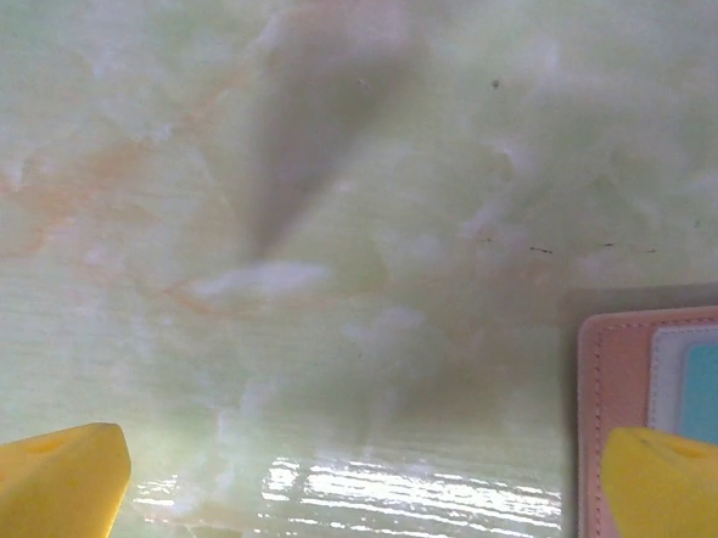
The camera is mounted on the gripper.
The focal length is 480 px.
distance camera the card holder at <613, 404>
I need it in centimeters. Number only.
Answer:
12.0
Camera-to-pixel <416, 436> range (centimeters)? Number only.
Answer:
11.6
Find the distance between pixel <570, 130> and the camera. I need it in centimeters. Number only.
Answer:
11.3
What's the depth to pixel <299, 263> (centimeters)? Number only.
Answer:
11.0
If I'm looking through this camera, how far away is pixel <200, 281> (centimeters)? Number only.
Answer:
10.8
